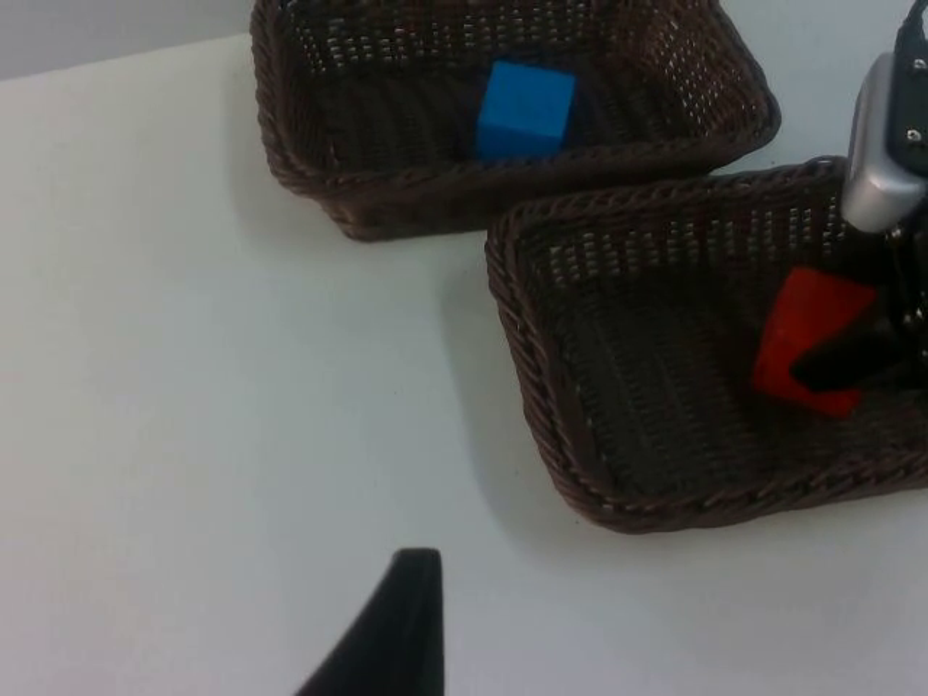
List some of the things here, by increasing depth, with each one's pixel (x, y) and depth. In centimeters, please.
- brown wicker basket: [634, 319]; 48.9 cm
- blue cube: [525, 112]; 50.4 cm
- brown wicker basket: [369, 109]; 57.6 cm

